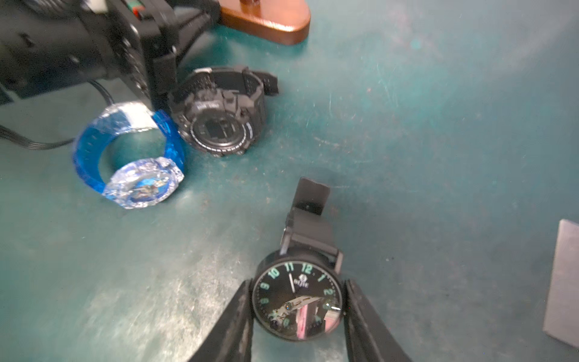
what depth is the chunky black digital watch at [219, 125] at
About 0.145 m
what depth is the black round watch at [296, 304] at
About 0.097 m
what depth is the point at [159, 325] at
About 0.142 m
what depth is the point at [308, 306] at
About 0.097 m
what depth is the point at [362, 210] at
About 0.173 m
